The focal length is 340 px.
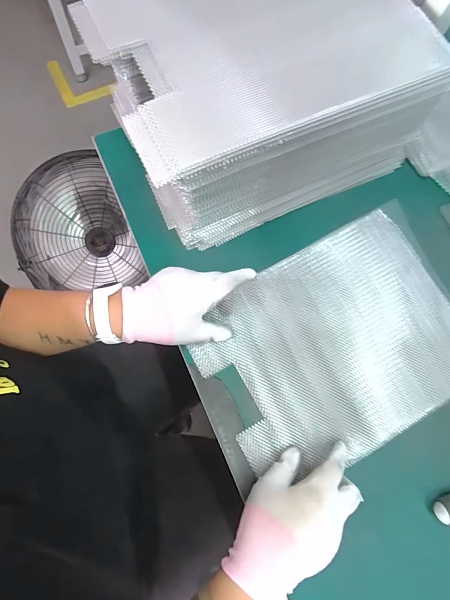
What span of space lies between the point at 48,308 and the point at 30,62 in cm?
163.7

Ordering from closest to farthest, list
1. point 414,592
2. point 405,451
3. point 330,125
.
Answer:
point 330,125
point 414,592
point 405,451

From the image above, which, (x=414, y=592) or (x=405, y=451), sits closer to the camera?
(x=414, y=592)

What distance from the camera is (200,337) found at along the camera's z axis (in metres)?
0.398

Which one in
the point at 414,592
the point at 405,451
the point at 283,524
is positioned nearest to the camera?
the point at 283,524

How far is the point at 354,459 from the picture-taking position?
0.396m

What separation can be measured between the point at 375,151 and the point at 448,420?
1.253ft

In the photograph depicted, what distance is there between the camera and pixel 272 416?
416mm

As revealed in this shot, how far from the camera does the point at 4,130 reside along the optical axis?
1614mm

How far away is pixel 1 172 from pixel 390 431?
203.3 centimetres

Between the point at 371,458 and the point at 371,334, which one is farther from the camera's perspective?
the point at 371,458

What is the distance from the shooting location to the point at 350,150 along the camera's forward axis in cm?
43.5

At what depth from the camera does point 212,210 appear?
40.5 cm

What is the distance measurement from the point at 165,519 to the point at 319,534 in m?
0.224

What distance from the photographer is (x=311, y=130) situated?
1.163 ft

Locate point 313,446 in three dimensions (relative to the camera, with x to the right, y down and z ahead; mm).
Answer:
(101, 170, 403)

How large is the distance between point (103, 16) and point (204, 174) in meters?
0.237

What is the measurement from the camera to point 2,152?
1.665m

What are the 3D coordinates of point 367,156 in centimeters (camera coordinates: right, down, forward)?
(18.7, -18.9, 46.9)

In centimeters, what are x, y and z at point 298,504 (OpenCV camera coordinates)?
(6.9, 19.6, 33.0)

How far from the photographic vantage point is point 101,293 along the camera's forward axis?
14.48 inches

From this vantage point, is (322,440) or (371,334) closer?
(322,440)

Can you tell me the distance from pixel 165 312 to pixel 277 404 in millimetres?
177
